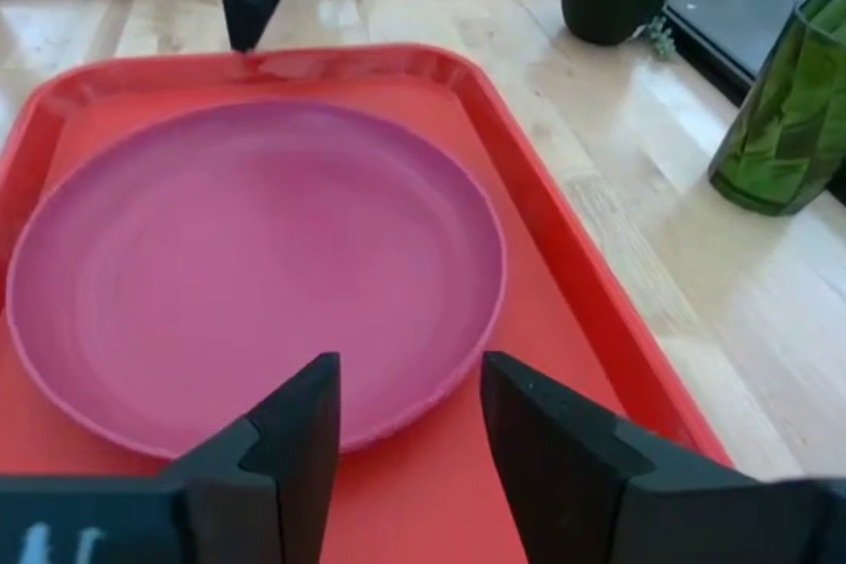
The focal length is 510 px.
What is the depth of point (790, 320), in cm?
29.0
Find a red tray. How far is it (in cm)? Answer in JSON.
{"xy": [417, 511], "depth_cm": 21.6}
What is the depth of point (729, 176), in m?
0.350
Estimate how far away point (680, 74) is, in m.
0.468
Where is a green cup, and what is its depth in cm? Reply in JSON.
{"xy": [790, 140], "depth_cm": 31.2}
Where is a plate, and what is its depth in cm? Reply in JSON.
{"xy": [271, 234], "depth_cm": 31.0}
